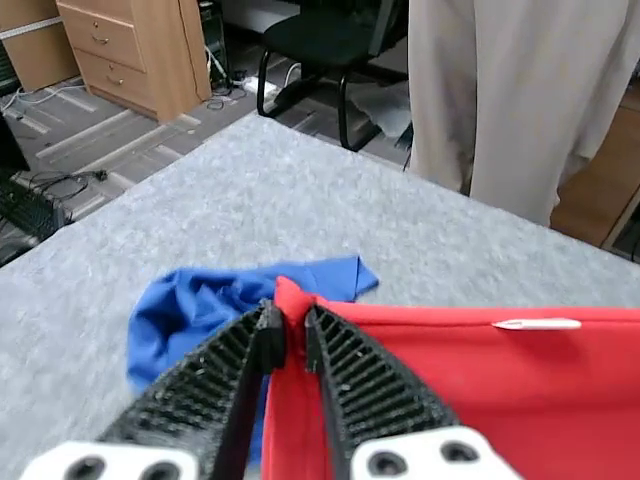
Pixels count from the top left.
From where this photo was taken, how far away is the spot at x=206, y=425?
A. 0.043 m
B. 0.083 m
B.
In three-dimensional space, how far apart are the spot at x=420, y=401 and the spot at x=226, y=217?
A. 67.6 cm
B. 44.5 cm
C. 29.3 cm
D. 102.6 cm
B.
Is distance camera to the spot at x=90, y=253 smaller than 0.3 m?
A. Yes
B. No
B.
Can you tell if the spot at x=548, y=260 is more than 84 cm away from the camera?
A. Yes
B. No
B.
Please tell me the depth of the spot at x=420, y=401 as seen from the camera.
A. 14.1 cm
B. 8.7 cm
B.
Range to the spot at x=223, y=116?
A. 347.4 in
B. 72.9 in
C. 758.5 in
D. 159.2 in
B.
